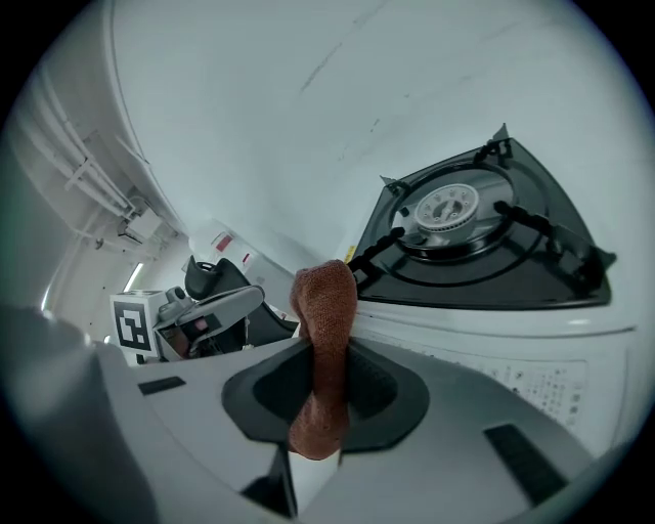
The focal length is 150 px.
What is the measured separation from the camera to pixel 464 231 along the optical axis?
0.099 meters

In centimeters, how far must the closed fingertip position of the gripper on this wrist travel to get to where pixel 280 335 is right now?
68.4

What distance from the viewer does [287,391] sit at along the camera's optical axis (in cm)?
6.7

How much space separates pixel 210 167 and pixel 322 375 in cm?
76.0

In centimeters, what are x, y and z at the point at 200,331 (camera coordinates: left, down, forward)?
(14.8, 8.1, 13.9)

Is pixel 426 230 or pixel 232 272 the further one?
pixel 232 272

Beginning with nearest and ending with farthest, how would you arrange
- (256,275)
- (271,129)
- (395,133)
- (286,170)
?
1. (395,133)
2. (271,129)
3. (286,170)
4. (256,275)

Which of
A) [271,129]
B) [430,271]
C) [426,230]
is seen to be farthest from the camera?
[271,129]

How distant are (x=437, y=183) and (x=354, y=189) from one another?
0.205 m

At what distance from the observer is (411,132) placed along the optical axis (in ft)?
0.601

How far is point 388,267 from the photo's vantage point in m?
0.141

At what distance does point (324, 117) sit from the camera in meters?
0.218

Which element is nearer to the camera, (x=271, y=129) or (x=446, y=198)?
(x=446, y=198)

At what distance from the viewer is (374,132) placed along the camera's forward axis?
8.30 inches

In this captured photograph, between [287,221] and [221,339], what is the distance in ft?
1.604

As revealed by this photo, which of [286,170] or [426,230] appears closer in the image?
[426,230]

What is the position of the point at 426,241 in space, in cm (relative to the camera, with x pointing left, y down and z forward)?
(-9.0, -1.8, 12.8)

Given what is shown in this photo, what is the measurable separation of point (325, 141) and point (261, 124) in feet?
0.548

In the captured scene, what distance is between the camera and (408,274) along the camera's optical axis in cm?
12.0

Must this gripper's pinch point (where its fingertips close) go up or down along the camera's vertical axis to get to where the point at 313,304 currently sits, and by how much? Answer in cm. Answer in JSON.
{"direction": "up", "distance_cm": 2.4}

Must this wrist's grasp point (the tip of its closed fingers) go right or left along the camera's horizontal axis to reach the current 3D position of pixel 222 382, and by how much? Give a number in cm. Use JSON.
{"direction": "left", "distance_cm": 3.5}

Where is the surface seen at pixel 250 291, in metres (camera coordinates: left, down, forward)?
(0.097, 0.038, 0.177)

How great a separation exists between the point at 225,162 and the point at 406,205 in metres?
0.585

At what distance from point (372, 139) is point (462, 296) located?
0.276m

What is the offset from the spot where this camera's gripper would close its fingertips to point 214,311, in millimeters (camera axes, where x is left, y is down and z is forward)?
(122, 5, 41)

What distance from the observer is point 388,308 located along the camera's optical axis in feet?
0.375

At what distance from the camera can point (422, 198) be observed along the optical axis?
0.534ft
